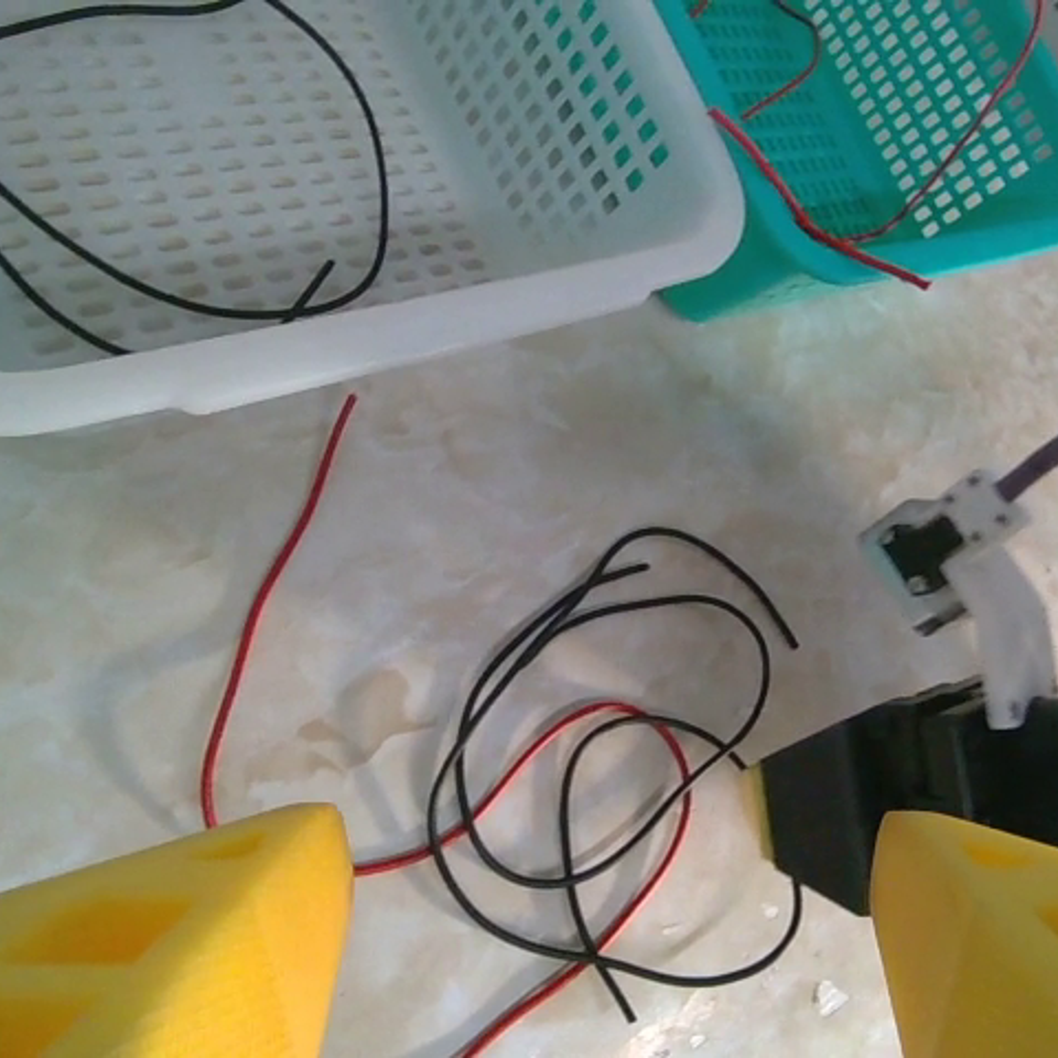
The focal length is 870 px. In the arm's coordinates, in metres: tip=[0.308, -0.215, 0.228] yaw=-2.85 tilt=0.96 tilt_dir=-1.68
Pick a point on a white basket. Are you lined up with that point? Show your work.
White basket: pixel (563, 181)
Spot straight below the gripper: (275, 877)
Gap right in the picture ≈ 0.059 m
Gap up in the picture ≈ 0.257 m
Picture right, in the arm's axes = (cos(yaw), sin(yaw)) = (cos(-2.85), sin(-2.85)) = (-0.958, -0.287)
Picture up, in the arm's axes = (-sin(yaw), cos(yaw)) = (0.287, -0.958)
Move = gap right * picture right + gap up * picture up = 0.059 * (-0.958, -0.287) + 0.257 * (0.287, -0.958) = (0.017, -0.263) m
Goal = tip + move = (0.308, -0.215) + (0.017, -0.263) = (0.325, -0.478) m
Length of the move = sqrt(0.017^2 + (-0.263)^2) = 0.264 m
Lined up (within 0.02 m)? 0.264 >= 0.02, so no
